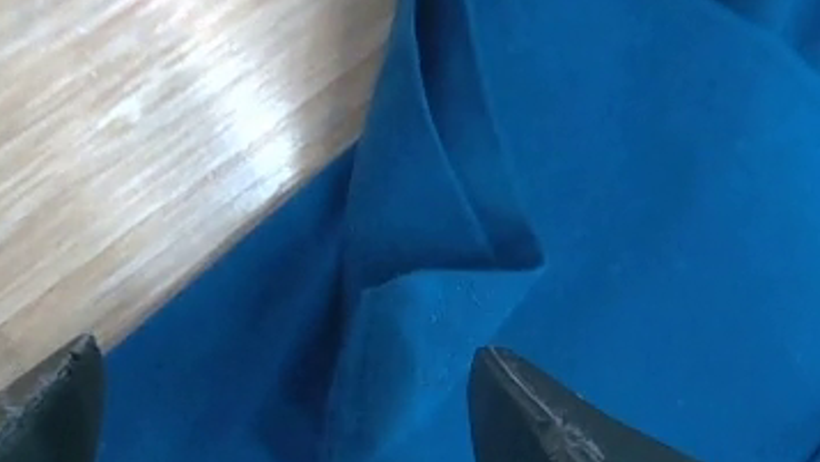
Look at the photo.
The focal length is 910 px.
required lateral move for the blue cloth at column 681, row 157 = right
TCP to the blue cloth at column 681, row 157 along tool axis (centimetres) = 8
